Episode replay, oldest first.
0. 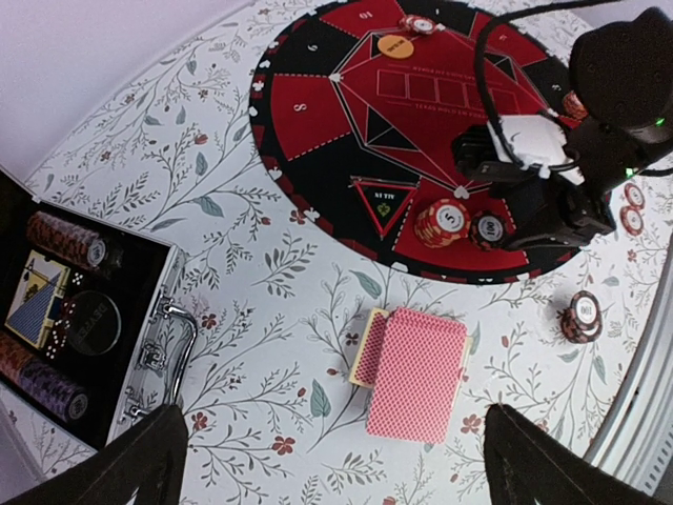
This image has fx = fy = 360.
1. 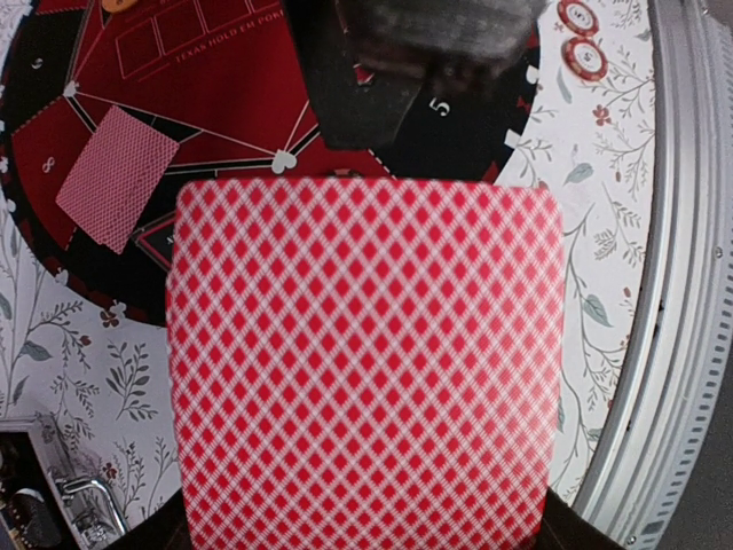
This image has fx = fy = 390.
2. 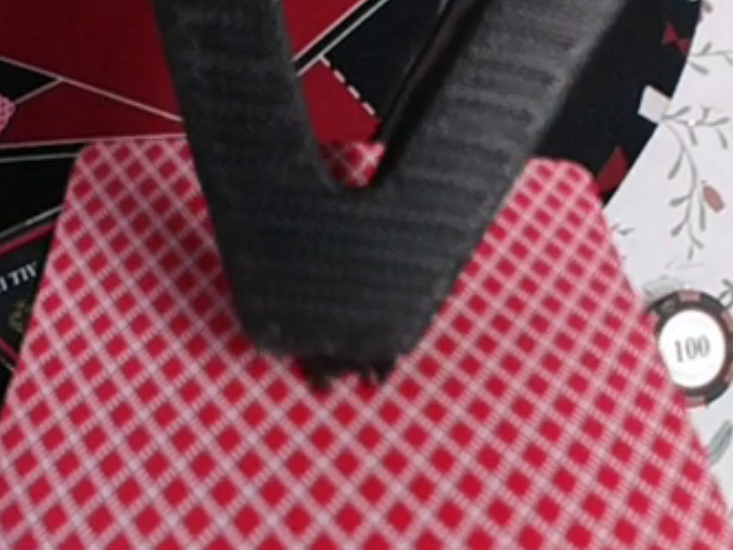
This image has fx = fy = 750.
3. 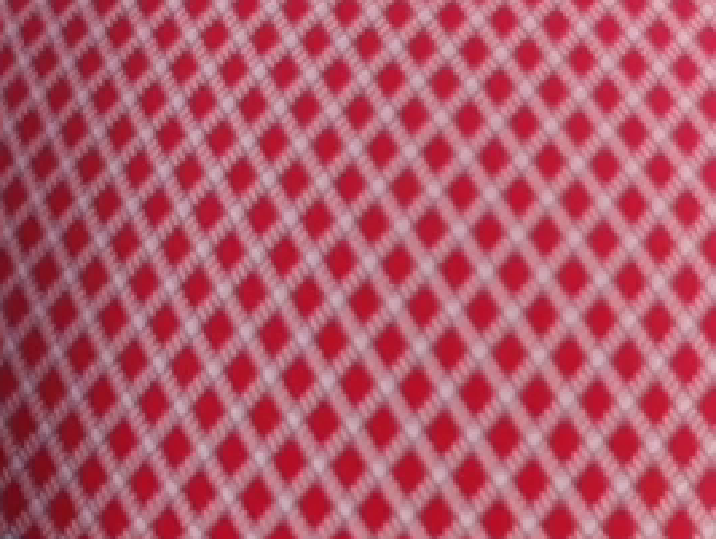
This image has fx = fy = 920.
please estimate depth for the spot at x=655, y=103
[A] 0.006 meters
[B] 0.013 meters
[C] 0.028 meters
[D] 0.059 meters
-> D
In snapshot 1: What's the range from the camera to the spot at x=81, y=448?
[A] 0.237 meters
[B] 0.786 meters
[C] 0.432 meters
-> A
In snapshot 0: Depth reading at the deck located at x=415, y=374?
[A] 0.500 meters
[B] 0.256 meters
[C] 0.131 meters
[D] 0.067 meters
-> B
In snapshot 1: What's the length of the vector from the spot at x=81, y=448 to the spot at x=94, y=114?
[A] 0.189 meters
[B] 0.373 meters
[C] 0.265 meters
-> C
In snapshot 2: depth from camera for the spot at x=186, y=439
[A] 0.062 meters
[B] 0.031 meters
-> A
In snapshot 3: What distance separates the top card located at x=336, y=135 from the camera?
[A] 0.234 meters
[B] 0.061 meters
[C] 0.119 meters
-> B
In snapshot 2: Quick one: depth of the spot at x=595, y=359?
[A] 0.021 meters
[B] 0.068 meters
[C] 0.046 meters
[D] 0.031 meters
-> B
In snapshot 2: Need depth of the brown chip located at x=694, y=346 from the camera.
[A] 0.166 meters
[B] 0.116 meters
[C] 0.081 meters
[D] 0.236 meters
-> D
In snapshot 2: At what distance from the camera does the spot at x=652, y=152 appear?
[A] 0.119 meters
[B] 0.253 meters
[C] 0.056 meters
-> B
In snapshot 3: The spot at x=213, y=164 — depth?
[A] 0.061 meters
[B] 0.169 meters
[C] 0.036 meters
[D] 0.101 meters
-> A
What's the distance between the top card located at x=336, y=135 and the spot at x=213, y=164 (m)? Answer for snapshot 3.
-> 0.009 meters
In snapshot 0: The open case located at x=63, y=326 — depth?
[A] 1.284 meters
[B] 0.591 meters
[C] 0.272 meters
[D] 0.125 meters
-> C
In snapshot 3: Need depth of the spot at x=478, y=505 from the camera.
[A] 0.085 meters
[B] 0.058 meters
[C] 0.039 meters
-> B
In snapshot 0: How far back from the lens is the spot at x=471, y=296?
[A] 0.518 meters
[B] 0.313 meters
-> B
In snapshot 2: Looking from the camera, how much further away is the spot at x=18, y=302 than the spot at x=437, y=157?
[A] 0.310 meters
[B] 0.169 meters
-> B
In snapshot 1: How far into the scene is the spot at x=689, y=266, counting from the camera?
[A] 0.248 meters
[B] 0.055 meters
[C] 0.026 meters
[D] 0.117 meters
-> A
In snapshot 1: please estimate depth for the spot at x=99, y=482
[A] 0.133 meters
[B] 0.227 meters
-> B
